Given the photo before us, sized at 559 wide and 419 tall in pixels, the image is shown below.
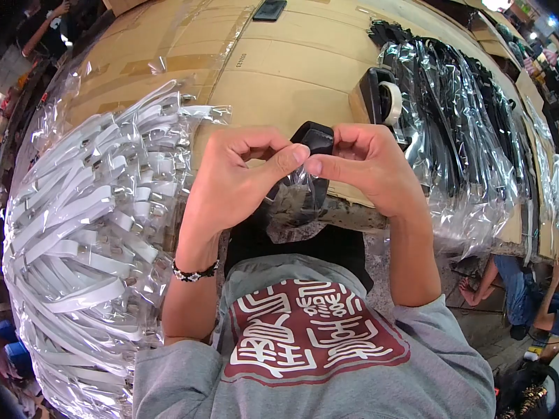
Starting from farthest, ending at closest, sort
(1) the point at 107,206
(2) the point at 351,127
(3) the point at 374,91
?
(3) the point at 374,91, (1) the point at 107,206, (2) the point at 351,127

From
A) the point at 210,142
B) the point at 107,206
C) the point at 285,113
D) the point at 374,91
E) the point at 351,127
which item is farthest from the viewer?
the point at 285,113

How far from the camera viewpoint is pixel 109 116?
0.358 meters

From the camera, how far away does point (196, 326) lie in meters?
0.240

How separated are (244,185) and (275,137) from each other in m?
0.054

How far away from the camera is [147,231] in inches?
12.73

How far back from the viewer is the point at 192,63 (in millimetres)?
420

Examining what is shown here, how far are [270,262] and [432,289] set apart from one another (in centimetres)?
34.1

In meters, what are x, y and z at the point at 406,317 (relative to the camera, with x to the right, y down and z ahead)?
(0.192, 0.162, 0.253)

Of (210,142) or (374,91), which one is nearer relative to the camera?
(210,142)

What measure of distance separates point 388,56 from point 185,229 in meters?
0.608

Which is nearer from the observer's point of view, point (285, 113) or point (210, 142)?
point (210, 142)

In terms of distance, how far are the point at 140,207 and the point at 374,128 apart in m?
0.371

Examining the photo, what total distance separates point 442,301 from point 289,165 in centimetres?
31.5

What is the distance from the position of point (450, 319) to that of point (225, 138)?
0.390 m

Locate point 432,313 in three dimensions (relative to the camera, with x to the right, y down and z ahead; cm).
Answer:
(22.7, 15.4, 23.1)

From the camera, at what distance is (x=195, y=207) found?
0.177m

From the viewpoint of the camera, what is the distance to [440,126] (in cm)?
37.0

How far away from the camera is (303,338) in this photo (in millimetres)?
269

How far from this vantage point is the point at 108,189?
28.5 centimetres

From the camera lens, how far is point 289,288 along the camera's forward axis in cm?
37.5

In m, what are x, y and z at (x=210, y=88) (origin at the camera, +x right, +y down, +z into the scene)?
(-0.157, -0.272, 0.411)
